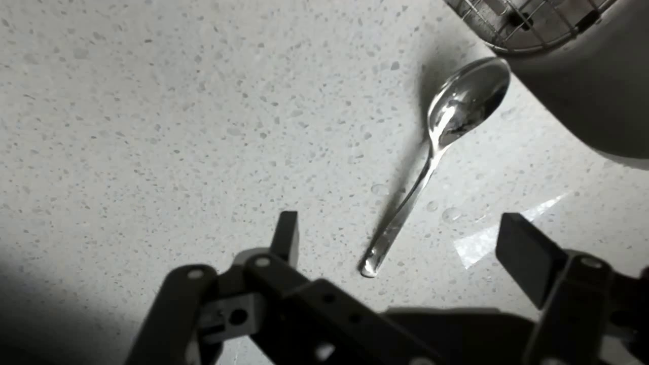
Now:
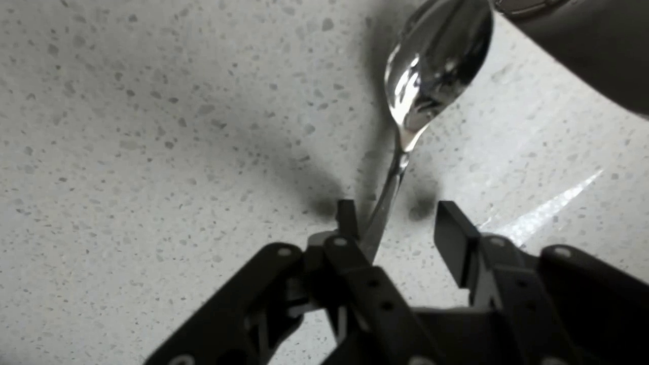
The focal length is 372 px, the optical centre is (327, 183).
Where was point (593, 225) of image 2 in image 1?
[558, 228]
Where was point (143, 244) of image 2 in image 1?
[224, 207]
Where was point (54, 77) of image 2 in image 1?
[193, 77]
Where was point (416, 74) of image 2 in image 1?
[451, 108]
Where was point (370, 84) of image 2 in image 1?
[417, 109]
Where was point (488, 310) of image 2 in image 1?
on the gripper
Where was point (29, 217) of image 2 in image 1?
[142, 177]
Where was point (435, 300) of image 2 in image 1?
[436, 275]
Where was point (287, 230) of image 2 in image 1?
[335, 208]
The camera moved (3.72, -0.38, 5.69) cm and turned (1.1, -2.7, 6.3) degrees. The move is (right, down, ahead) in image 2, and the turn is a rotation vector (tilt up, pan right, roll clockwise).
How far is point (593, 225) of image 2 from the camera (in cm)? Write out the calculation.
In image 1: (558, 228)
Lens distortion: small
Without the rotation = (558, 228) rotated by (-1.1, 2.7, -6.3) degrees = (588, 209)
Parallax in y = 209 - 225 = -16 px
Pixels from centre = 209 - 183 = 26 px
Depth = (focal length * move down - pixels from centre * move ahead) / parallax = (372 * (-0.38) - 26 * 5.69) / (-16) = (-141.36 - 147.94) / (-16) = -289.3 / (-16) = 18.1 cm
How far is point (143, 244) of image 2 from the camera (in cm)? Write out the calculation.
In image 1: (224, 207)
Lens distortion: small
Without the rotation = (224, 207) rotated by (-1.1, 2.7, -6.3) degrees = (246, 224)
Parallax in x = 246 - 143 = 103 px
Pixels from centre = 246 - 327 = -81 px
Depth = (focal length * move right - pixels from centre * move ahead) / parallax = (372 * 3.72 - (-81) * 5.69) / 103 = (1383.84 - (-460.89)) / 103 = 1844.73 / 103 = 17.9 cm
